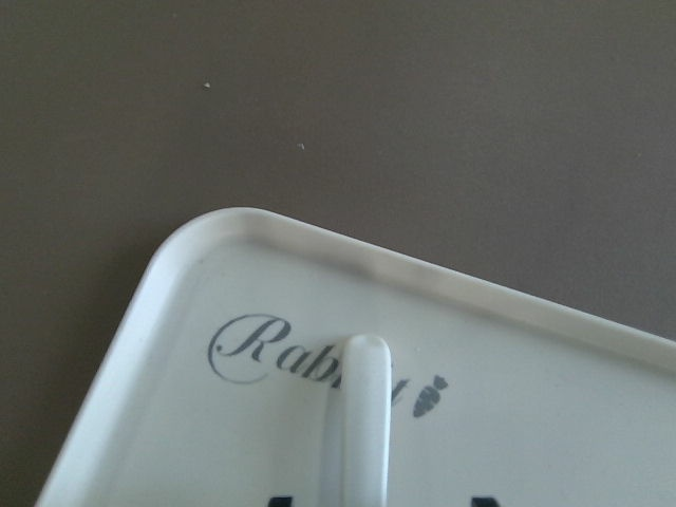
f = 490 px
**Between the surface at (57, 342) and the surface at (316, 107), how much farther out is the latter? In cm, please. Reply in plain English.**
Approximately 3.6 cm.

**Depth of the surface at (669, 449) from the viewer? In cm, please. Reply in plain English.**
18.2 cm or so.

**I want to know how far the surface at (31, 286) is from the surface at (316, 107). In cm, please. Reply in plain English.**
14.5 cm or so.

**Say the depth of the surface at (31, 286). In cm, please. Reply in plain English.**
I'd say 20.0 cm.

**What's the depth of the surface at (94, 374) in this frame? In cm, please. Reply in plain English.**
Its depth is about 18.8 cm.

